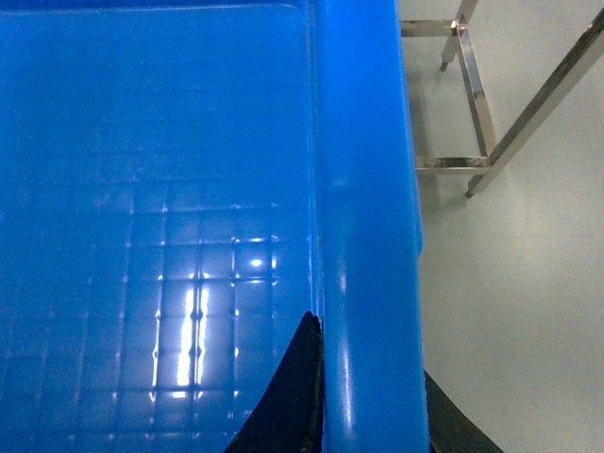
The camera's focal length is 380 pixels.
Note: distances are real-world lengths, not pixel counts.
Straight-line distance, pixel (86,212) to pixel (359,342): 0.221m.
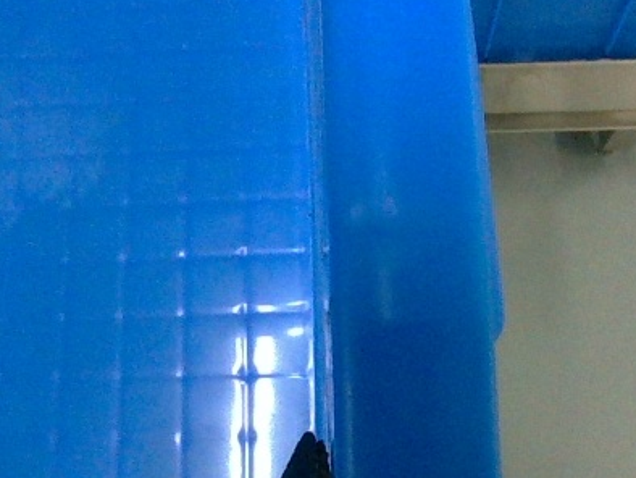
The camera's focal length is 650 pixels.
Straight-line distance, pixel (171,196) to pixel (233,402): 0.081m.
